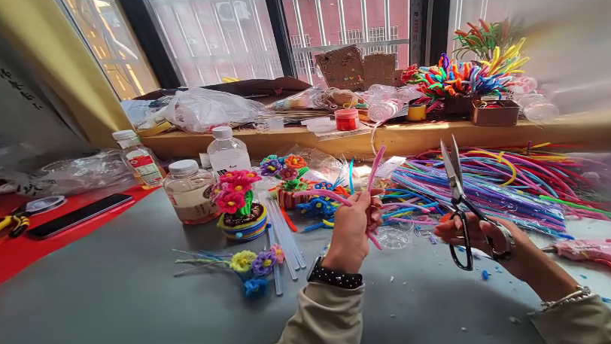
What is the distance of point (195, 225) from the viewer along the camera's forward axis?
0.537 metres

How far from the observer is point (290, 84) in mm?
959

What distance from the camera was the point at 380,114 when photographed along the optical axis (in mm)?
565

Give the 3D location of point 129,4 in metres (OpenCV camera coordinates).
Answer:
(-0.816, -1.034, 1.101)

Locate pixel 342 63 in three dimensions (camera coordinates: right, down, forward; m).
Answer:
(0.168, -0.686, 1.029)

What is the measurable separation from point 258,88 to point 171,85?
713mm

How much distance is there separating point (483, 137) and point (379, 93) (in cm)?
34.4

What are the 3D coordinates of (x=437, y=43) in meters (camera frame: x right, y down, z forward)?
(0.567, -0.738, 0.837)

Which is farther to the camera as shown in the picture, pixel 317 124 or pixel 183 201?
pixel 317 124

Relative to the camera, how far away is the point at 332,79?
3.559ft

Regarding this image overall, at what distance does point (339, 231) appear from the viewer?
0.944 feet

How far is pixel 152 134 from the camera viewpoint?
2.755ft

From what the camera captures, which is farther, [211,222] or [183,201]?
[211,222]

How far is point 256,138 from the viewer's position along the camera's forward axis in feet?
2.240

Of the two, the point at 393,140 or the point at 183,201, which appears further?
the point at 393,140

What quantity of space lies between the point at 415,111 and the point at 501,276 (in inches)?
19.57

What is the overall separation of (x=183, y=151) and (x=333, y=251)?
0.762 m

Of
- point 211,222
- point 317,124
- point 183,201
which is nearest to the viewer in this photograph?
point 183,201

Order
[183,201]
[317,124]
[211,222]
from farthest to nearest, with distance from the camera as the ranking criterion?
[317,124] > [211,222] > [183,201]

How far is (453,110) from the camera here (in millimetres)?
601

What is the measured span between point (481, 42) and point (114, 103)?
1240 mm

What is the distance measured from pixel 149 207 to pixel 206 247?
198 millimetres

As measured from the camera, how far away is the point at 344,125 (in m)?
0.548
